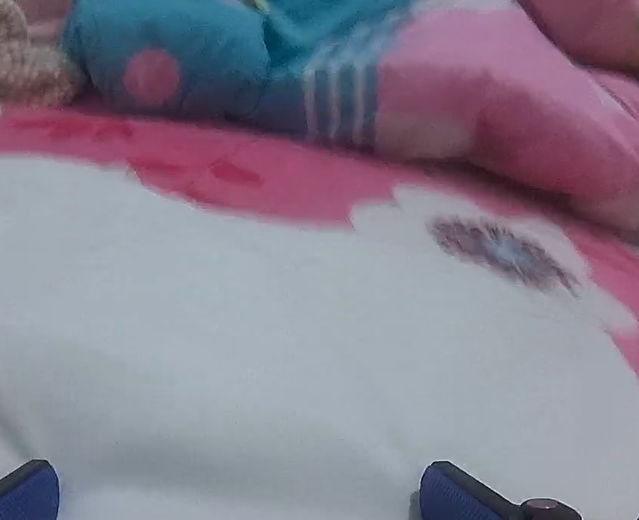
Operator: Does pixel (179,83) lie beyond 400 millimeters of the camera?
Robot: yep
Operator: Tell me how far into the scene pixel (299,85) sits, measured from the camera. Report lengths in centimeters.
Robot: about 55.9 centimeters
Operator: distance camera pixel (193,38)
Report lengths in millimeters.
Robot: about 538 millimeters
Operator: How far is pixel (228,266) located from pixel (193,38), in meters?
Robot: about 0.378 meters
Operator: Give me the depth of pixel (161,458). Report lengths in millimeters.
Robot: about 135 millimeters
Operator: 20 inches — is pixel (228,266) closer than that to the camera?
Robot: yep
